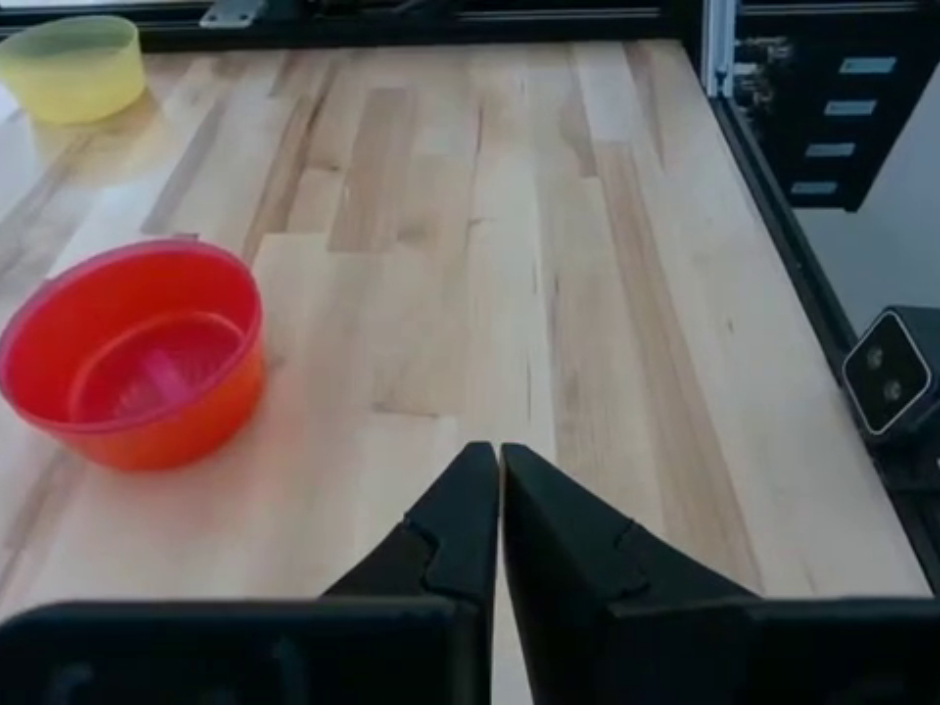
Measured against the claw, the red bowl @ x=136, y=355 lies left.
Looking down the gripper's axis, the fingertips are behind the red bowl @ x=136, y=355 by 10 inches.
